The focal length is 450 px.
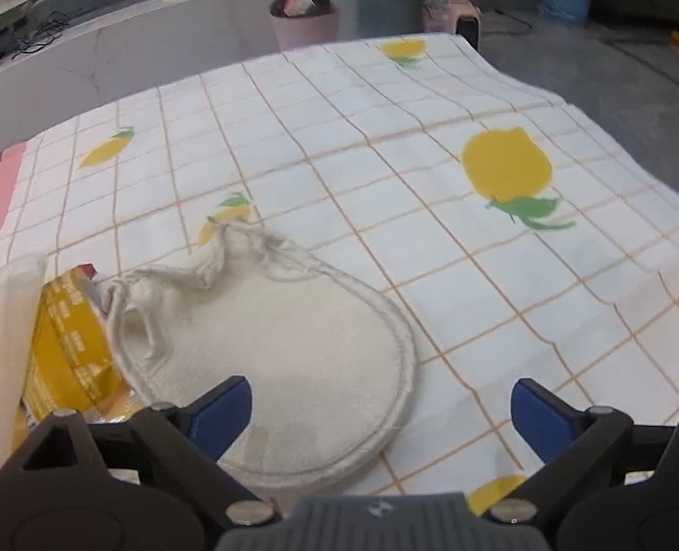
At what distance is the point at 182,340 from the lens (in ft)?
0.674

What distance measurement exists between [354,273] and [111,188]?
214 millimetres

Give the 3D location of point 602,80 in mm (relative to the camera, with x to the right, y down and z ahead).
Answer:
(979, -751, 1372)

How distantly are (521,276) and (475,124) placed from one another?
165 millimetres

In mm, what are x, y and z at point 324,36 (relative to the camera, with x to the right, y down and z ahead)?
(-57, -706, 1197)

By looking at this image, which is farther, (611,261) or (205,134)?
(205,134)

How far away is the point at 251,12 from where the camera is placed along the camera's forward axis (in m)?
1.360

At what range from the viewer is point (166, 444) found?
7.7cm

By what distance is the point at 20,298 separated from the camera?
0.626ft

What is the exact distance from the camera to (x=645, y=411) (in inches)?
6.77

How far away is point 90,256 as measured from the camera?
0.869ft

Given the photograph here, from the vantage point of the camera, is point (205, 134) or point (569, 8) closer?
point (205, 134)

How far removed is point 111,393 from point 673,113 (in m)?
1.787

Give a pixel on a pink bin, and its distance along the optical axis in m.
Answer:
[305,26], 1.140 m

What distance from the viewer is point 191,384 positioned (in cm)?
18.8

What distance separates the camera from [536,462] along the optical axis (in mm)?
165

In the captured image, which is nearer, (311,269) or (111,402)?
(111,402)

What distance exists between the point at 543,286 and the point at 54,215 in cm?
35.1
